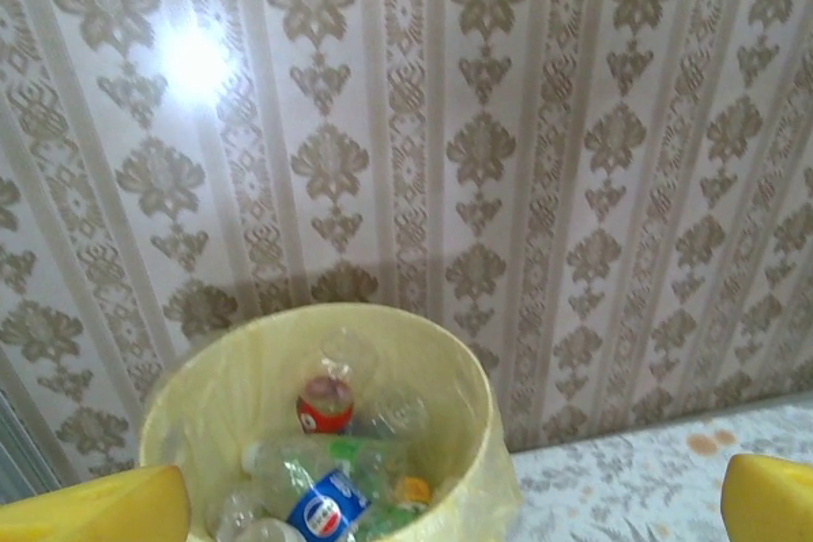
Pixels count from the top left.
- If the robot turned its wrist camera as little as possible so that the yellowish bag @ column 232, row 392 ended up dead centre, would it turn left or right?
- left
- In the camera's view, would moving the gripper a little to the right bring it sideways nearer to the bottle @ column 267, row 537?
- no
